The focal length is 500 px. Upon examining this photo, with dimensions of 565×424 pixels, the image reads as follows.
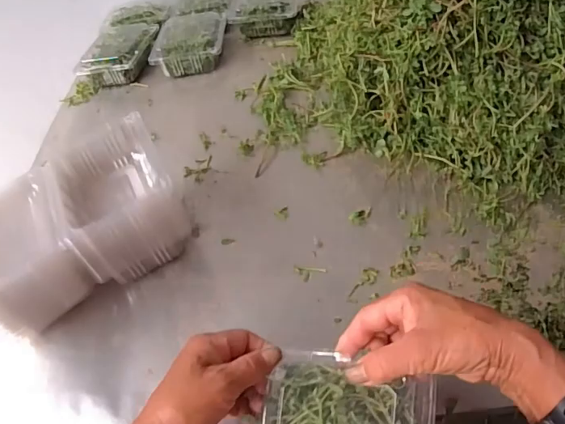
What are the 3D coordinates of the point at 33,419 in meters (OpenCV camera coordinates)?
(-0.264, 0.197, 0.434)

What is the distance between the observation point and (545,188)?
1.761 ft

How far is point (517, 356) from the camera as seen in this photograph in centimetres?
28.7

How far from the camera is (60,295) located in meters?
0.462

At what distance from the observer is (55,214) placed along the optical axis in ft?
1.514

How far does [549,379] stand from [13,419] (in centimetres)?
50.3

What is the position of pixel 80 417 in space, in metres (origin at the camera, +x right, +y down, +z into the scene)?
(-0.205, 0.191, 0.431)

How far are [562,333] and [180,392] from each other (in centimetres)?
34.6

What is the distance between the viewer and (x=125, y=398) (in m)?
0.433

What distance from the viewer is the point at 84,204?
52.2cm

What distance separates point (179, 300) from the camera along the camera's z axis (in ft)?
1.666

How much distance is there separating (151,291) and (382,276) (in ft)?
0.806

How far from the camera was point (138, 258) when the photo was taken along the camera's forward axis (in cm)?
49.2

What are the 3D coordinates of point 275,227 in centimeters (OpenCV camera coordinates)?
(-0.8, 1.7, 55.0)

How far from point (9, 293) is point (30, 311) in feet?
0.123

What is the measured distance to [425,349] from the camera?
0.302m
